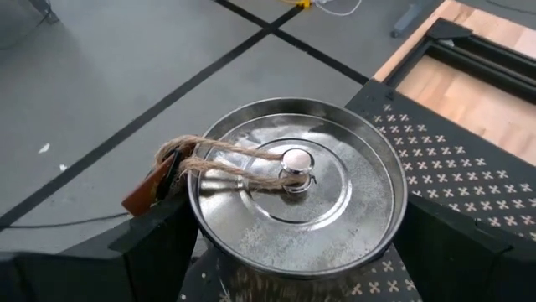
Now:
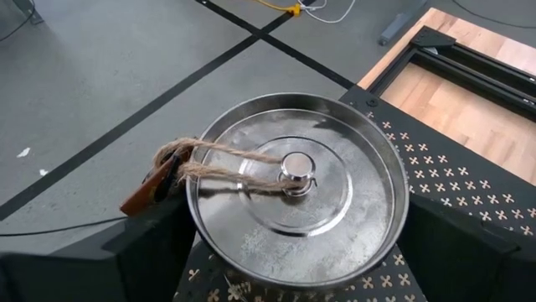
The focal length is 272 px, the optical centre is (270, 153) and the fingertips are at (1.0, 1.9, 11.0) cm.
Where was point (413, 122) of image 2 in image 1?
[429, 115]
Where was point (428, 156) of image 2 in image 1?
[445, 147]
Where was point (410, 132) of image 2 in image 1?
[427, 125]
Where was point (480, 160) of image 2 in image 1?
[497, 151]
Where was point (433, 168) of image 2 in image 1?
[450, 158]
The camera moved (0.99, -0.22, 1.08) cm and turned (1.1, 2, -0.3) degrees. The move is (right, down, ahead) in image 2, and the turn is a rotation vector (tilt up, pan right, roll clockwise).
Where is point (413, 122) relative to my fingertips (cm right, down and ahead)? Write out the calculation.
In image 1: (429, 115)
Lens distortion: small
Corrected for the turn = (429, 115) rotated by (-1.1, -2, 0.3) degrees = (416, 122)
Shift in x = 416 − 413 = 3 px, too small to triangulate
Estimated depth ≈ 22.3 cm
Right of the camera = (x − centre x) × depth / focal length = (413 − 270) × 22.3 / 272 = 11.7 cm
Down from the camera = (y − centre y) × depth / focal length = (122 − 153) × 22.3 / 272 = -2.5 cm
Offset = (right, down, depth) − fingertips = (11.7, -2.5, 22.3) − (1.0, 1.9, 11.0) = (10.7, -4.4, 11.3) cm
Would the fingertips close on that exact spot? no
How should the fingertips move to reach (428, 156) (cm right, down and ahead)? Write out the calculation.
In image 1: (445, 147)
Lens distortion: small
Corrected for the turn = (445, 147) rotated by (-1.1, -2, 0.3) degrees = (432, 153)
Shift in x = 432 − 428 = 4 px, too small to triangulate
Estimated depth ≈ 20.7 cm
Right of the camera ≈ 12.2 cm
Down from the camera ≈ 0.2 cm
Offset = (right, down, depth) − fingertips = (12.2, 0.2, 20.7) − (1.0, 1.9, 11.0) = (11.2, -1.7, 9.7) cm
Would the fingertips close on that exact spot? no
